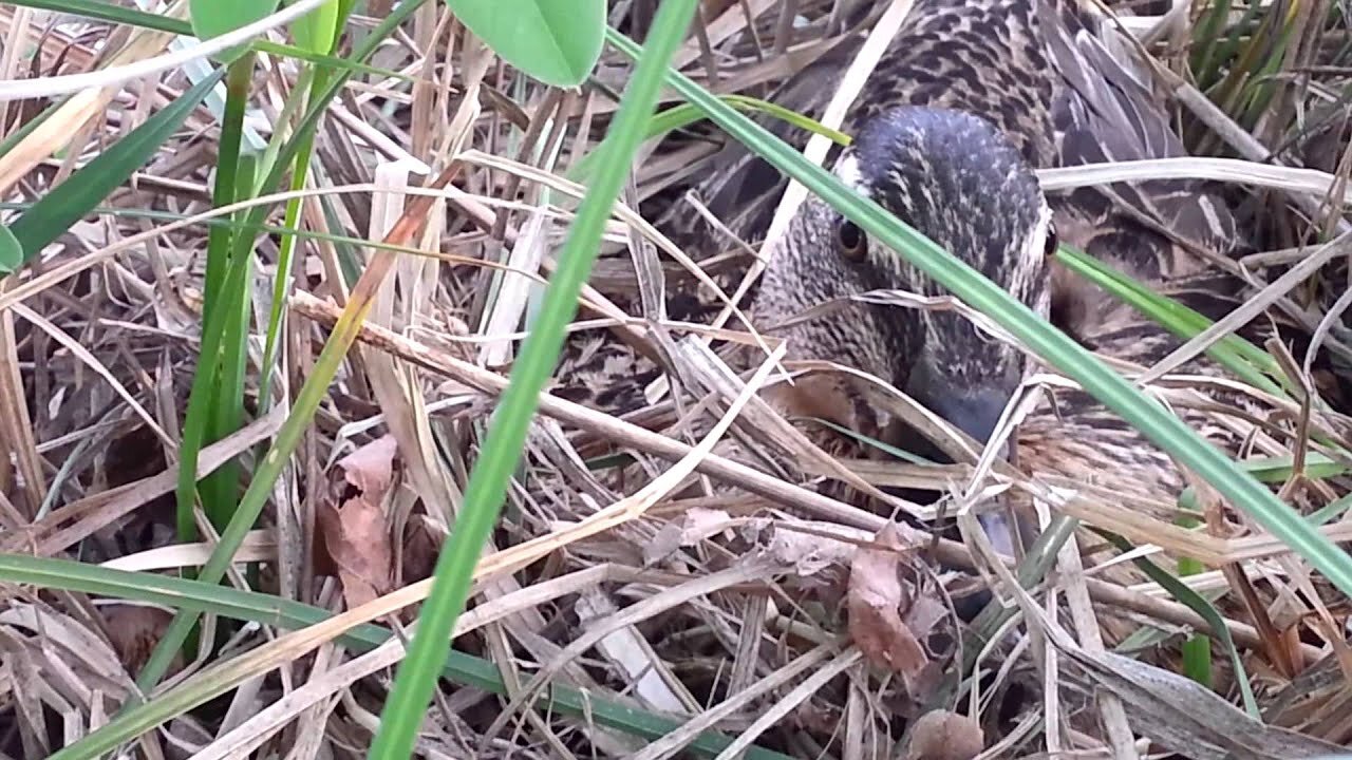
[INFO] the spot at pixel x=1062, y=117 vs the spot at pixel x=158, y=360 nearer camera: the spot at pixel x=158, y=360
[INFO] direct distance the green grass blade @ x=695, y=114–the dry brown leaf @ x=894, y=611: 11.4 centimetres
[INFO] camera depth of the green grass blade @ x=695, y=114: 46.9 centimetres
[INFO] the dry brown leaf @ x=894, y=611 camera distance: 41.3 centimetres
